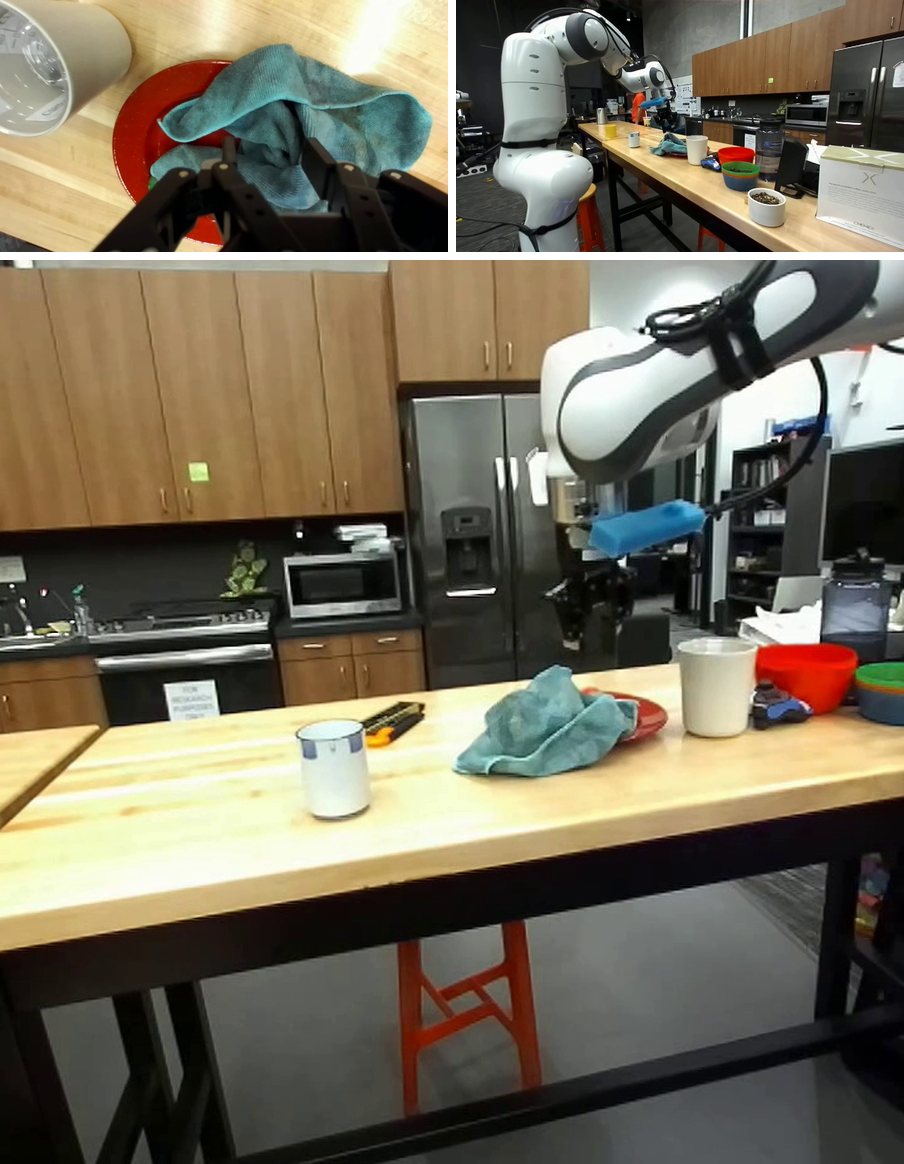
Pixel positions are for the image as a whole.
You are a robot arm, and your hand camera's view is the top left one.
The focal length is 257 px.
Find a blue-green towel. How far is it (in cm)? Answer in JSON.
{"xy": [258, 80], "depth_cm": 20.3}
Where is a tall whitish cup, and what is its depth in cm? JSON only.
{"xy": [101, 45], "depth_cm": 21.3}
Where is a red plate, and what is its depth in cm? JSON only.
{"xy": [131, 122], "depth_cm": 29.5}
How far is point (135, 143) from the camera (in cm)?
31.0
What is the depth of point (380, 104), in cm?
24.5
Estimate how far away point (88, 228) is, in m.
0.42
